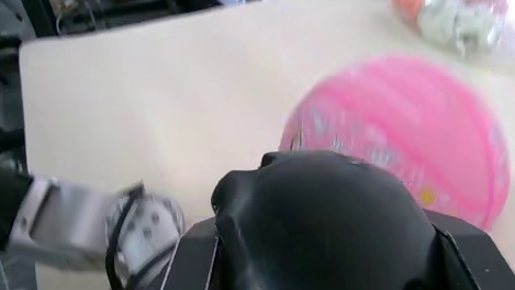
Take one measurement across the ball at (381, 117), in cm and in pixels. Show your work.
Actual span ~ 14.9 cm
Endpoints: (312, 89), (509, 168)
Apparent span = sqrt((509 - 312)**2 + (168 - 89)**2) = 212 px
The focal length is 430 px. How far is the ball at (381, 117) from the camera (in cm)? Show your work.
Depth = focal length * actual span / apparent span = 430 * 14.9 / 212 = 30.2 cm
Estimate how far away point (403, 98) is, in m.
0.285
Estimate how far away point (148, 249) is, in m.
0.285
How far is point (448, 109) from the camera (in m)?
0.279
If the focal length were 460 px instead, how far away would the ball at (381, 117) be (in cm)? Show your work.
Depth = focal length * actual span / apparent span = 460 * 14.9 / 212 = 32.3 cm
